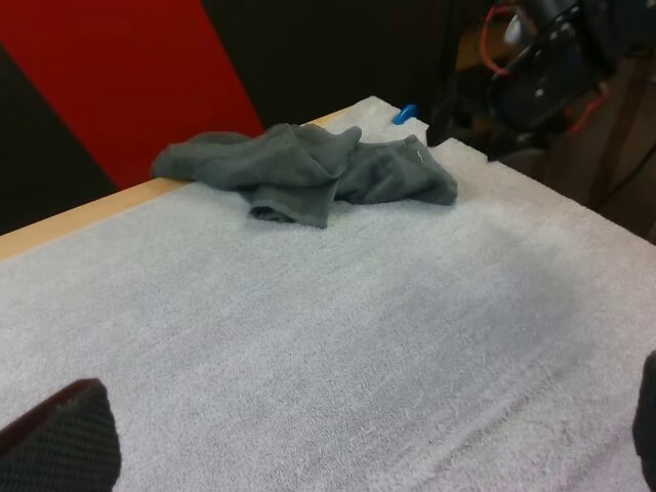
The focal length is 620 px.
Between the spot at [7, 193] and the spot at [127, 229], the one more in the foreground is the spot at [127, 229].
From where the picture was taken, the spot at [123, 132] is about nine hundred ninety-four millimetres away.
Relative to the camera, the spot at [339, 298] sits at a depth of five hundred sixty-four millimetres.
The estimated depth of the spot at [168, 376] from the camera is four hundred eighty-seven millimetres.
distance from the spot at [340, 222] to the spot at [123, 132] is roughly five hundred fourteen millimetres
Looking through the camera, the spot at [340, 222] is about six hundred forty-eight millimetres away.
